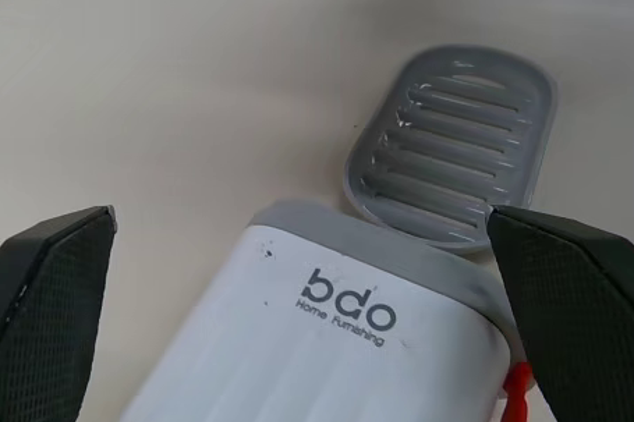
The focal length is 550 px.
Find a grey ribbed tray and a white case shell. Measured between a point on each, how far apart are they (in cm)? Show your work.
Grey ribbed tray: pixel (452, 148), depth: about 18.3 cm
White case shell: pixel (308, 375), depth: about 10.3 cm
Difference in the image plane: about 7.5 cm
Depth difference = 18.3 - 10.3 = 8.0 cm
Straight-line distance = sqrt(difference in the image plane^2 + depth difference^2) = sqrt(7.5^2 + 8.0^2) = 11.0 cm
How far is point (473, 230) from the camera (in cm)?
16.2
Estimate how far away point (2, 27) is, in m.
0.27
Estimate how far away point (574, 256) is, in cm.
7.6
